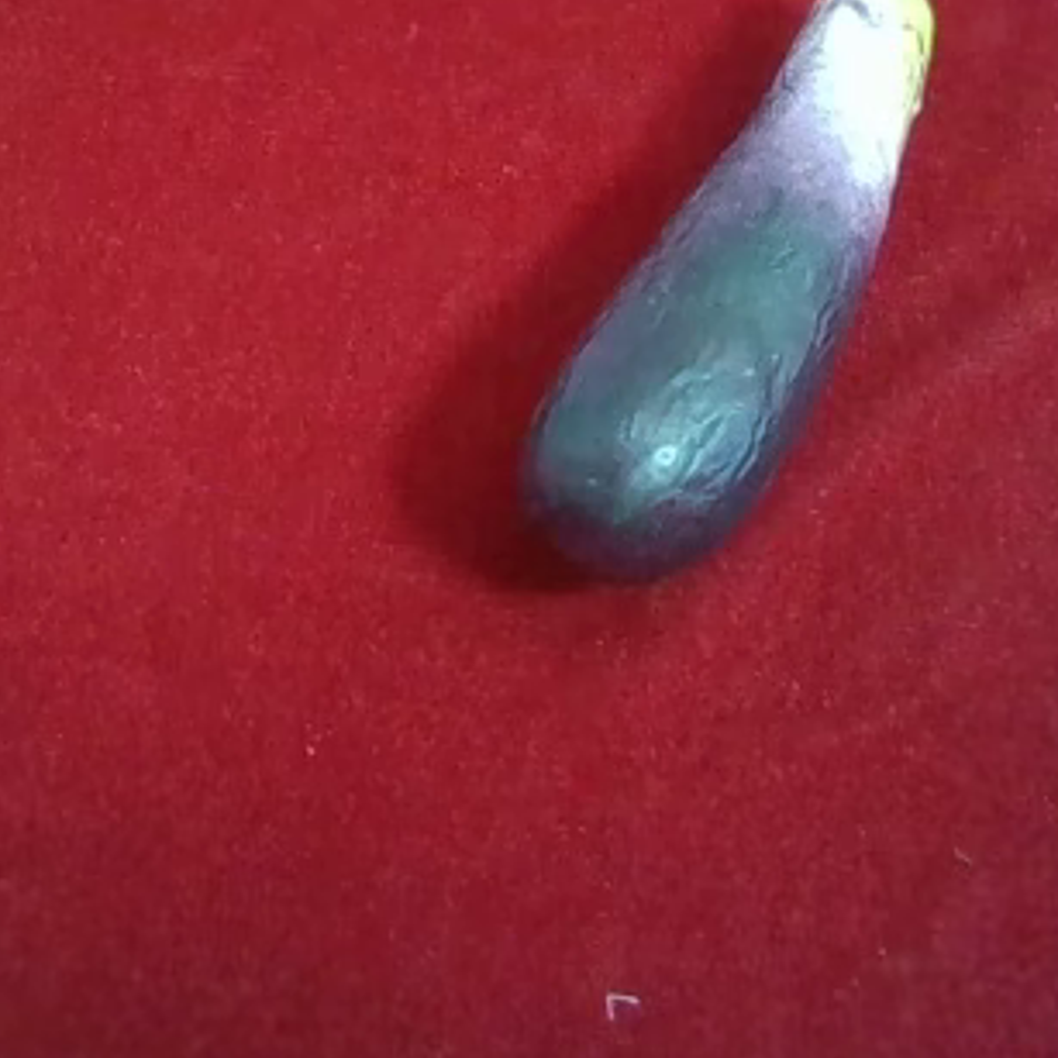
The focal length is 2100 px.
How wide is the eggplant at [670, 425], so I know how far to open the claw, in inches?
1.5 inches
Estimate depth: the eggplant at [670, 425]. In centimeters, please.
36.9 centimeters
